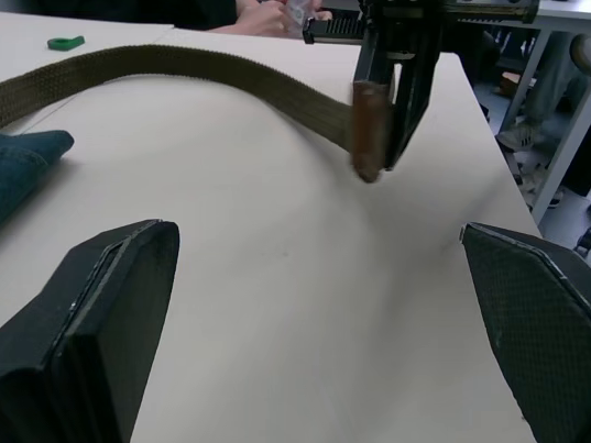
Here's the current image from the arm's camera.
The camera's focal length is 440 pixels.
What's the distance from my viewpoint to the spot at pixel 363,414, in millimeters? ~169 millimetres
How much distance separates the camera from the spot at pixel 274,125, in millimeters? ~365 millimetres
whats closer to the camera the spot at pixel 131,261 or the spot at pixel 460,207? the spot at pixel 131,261
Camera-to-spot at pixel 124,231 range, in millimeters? ~81 millimetres
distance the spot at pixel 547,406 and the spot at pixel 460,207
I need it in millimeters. ~230 millimetres
